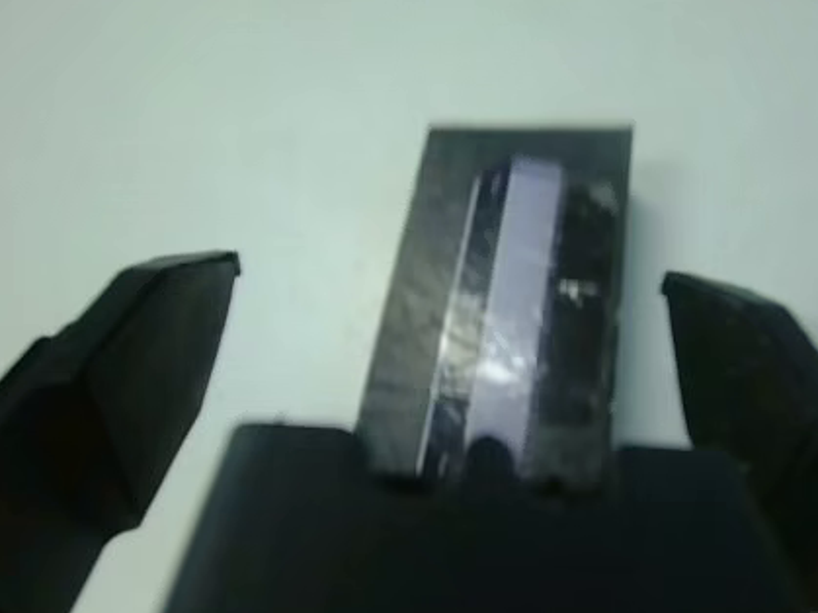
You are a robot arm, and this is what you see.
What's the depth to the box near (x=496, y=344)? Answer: about 12.7 cm
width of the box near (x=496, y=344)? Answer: about 5.3 cm
